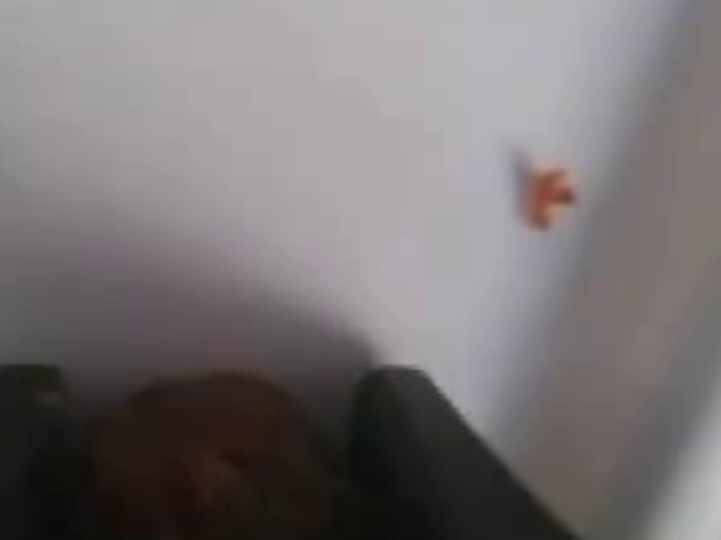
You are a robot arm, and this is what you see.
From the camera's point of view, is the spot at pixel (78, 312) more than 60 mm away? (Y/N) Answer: Y
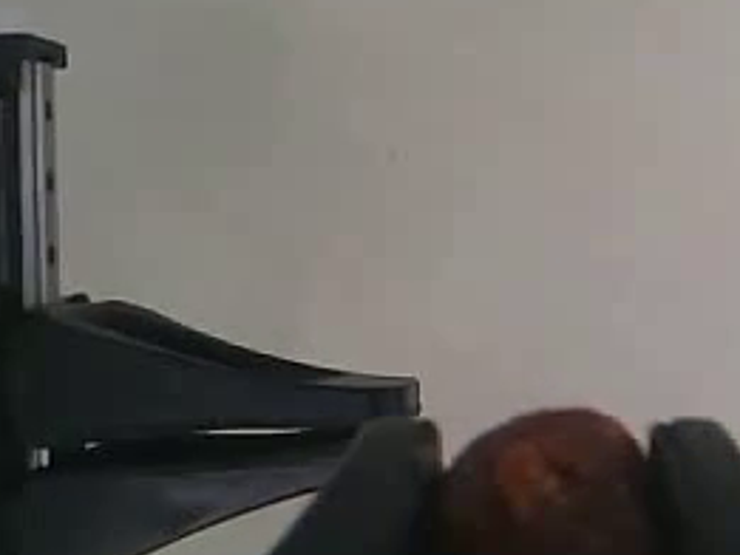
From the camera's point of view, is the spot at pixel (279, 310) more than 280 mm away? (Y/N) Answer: Y
